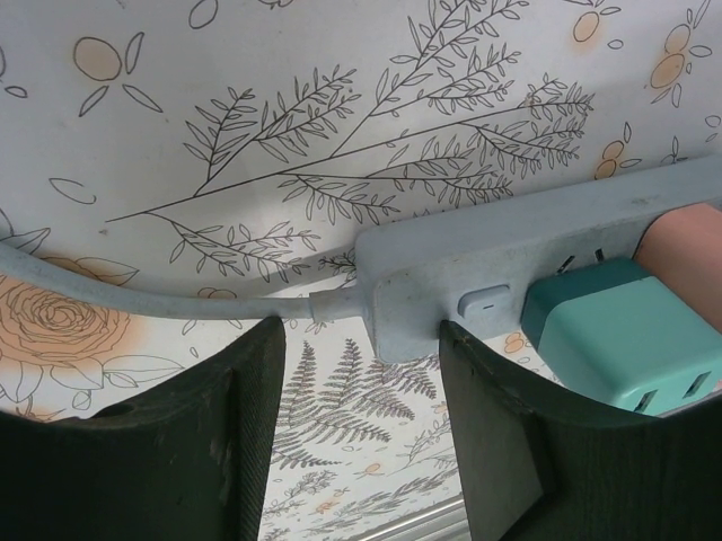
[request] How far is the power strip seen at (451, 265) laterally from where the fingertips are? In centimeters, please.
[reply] 2.8 centimetres right.
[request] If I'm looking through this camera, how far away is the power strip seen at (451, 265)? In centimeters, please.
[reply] ~13.5 centimetres.
